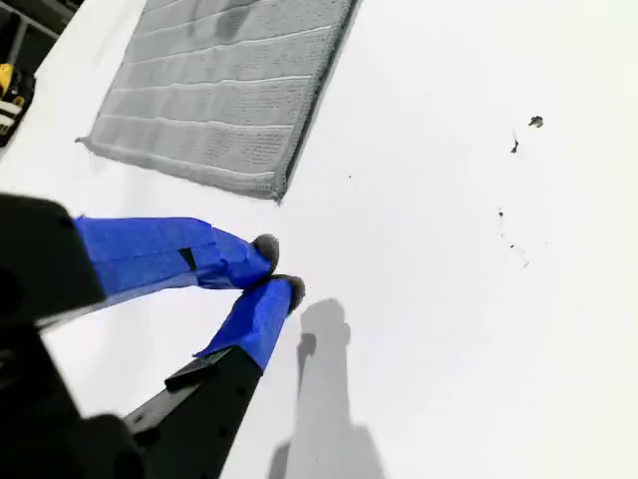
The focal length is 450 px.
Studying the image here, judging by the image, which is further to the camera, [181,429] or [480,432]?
[480,432]

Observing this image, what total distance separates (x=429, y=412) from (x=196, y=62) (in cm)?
27.2

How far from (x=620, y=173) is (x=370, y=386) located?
0.293 ft

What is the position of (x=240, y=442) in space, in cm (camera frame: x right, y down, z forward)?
(-3.0, 7.5, 16.7)

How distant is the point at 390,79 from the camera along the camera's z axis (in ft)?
0.58

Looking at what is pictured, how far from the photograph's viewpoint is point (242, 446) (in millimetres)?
166

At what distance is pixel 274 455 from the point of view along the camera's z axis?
0.508 feet

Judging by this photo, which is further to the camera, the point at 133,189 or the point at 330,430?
the point at 133,189

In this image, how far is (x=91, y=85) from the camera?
49.3 cm

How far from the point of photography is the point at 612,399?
0.10 metres

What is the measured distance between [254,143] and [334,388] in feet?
0.42

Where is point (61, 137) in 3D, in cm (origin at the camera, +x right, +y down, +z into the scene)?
(-29.4, -11.5, 51.0)

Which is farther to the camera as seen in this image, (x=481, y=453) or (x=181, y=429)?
(x=481, y=453)

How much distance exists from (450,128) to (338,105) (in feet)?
0.20

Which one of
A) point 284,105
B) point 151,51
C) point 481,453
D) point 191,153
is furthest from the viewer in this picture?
point 151,51

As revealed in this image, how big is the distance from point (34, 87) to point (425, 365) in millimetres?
892

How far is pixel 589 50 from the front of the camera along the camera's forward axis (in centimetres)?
12.6

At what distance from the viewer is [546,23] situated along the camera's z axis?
13.8 centimetres

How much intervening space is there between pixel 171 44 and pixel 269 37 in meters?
0.14

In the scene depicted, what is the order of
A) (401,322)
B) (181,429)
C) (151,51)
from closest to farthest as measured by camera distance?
(181,429) < (401,322) < (151,51)

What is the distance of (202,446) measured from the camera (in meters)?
0.08

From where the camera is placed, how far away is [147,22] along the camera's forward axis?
413mm

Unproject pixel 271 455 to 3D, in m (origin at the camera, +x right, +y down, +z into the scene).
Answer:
(-0.018, 0.074, 0.156)
